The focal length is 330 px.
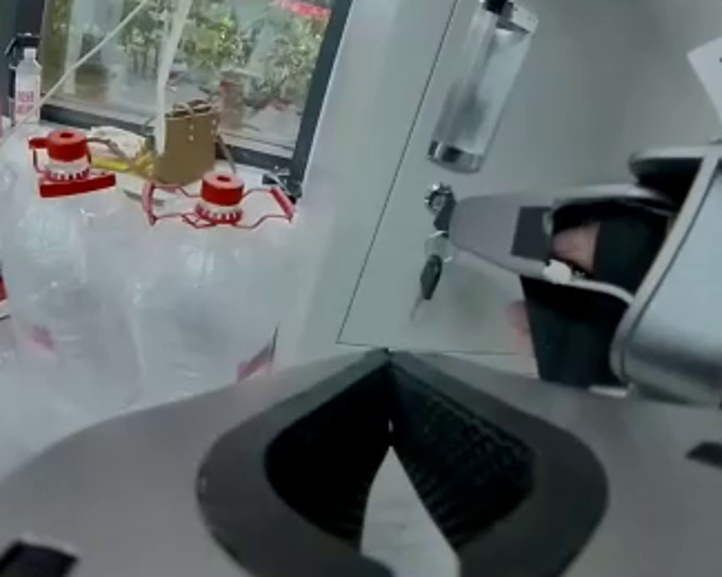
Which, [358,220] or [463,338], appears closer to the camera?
[358,220]

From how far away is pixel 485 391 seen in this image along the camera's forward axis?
8.6 centimetres

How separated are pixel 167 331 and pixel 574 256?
0.523 m

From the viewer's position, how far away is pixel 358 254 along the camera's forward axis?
229mm

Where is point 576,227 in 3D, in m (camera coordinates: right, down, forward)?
(0.071, -0.017, 0.097)

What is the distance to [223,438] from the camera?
0.066m

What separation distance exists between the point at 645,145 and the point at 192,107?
31.25 inches

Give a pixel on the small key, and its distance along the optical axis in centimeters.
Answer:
[434, 267], 23.3 centimeters

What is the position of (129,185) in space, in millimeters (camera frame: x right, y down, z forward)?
(-465, -178, 583)

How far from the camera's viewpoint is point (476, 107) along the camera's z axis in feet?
0.566

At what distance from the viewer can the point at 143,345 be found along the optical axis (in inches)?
18.95

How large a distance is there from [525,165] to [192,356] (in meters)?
0.513

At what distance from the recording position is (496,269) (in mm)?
256

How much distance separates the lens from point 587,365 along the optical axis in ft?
0.427

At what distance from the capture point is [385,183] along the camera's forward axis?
0.198 metres

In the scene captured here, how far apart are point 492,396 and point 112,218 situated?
1.683ft

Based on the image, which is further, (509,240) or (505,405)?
(509,240)

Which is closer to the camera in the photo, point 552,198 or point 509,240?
point 552,198
